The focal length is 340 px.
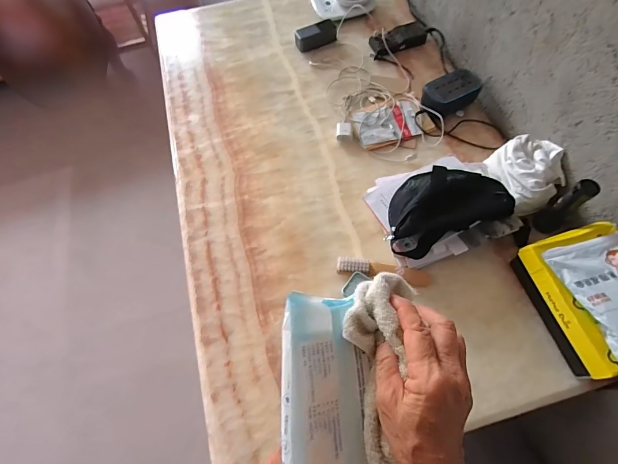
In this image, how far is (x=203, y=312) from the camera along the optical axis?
29.62 inches

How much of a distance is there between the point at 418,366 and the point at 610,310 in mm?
549

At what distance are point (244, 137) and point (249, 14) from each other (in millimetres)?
559

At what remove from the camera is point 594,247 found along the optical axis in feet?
2.136

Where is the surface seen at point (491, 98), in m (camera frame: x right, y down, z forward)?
(0.501, -0.365, 0.938)

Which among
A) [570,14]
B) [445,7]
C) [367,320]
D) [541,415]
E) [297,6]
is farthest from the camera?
[297,6]

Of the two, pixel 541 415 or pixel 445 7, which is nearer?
pixel 541 415

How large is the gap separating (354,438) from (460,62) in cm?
110.5

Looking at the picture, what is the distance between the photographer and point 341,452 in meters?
0.275

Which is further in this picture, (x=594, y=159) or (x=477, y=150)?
(x=477, y=150)

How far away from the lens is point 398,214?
74.8 cm

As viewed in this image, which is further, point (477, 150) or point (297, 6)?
point (297, 6)

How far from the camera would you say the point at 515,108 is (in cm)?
86.2

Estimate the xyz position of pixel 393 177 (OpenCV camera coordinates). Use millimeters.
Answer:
(209, -135, 844)

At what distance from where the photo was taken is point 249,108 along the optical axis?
3.299ft

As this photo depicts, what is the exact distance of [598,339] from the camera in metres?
0.585

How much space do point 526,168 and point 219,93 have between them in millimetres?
856

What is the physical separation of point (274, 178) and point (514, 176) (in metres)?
0.570

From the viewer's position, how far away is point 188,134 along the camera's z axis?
3.211ft

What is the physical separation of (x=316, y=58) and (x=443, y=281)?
0.778m

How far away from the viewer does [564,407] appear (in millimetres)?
798

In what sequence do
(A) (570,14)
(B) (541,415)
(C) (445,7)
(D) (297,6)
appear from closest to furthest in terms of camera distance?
(A) (570,14) → (B) (541,415) → (C) (445,7) → (D) (297,6)

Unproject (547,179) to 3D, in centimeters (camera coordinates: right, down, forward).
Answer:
(52.6, -11.6, 75.4)
